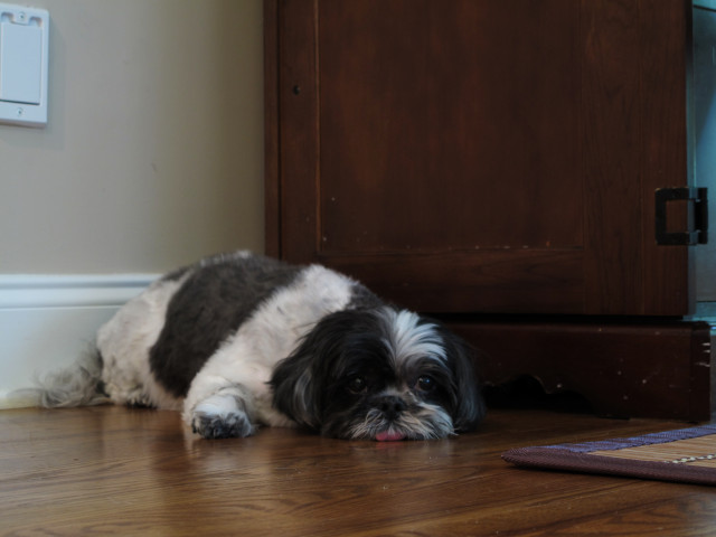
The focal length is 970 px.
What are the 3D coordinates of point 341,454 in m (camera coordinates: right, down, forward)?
(-0.03, 0.35, 1.80)

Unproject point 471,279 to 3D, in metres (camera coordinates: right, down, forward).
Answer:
(0.30, 0.03, 2.56)

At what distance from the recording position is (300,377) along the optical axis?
206 centimetres

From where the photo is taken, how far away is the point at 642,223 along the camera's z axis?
2279 mm

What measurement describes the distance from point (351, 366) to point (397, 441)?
18cm

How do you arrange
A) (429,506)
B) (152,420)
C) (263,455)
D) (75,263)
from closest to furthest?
1. (429,506)
2. (263,455)
3. (152,420)
4. (75,263)

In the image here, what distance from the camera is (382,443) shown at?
1.97 m

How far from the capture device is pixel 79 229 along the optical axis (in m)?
2.83

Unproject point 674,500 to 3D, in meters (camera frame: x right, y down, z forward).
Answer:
(0.42, 0.31, 1.30)

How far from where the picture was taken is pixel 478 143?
253 centimetres

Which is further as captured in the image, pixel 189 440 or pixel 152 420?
pixel 152 420

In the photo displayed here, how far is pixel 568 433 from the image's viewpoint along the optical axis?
2.05m

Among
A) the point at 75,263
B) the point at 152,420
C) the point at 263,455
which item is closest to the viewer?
the point at 263,455

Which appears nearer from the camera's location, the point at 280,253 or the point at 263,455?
the point at 263,455

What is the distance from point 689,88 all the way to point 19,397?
1883 mm

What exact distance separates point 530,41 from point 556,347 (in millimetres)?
767

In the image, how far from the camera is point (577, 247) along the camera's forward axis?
7.83 ft

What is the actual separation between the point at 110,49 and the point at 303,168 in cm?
67

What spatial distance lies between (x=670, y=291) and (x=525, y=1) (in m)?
0.81

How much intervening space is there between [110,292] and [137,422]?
0.66m

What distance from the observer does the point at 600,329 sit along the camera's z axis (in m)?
2.36

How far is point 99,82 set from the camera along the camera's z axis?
9.43ft

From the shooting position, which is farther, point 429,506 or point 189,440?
point 189,440
